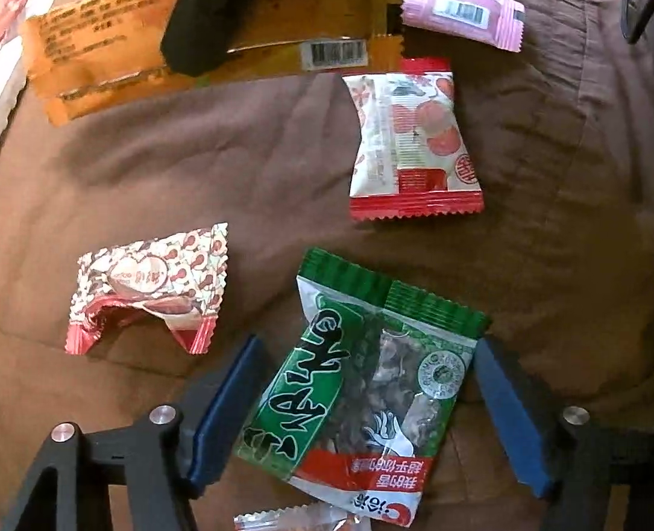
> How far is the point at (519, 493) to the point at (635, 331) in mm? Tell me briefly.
Best guess: 76 millimetres.
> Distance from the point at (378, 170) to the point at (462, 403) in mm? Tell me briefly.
About 83 millimetres, straight-line.
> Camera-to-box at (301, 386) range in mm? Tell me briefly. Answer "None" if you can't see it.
None
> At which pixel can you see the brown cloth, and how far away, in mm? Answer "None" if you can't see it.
(529, 250), 120 millimetres
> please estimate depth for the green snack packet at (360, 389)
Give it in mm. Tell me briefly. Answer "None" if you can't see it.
It's roughly 114 millimetres from the lens.
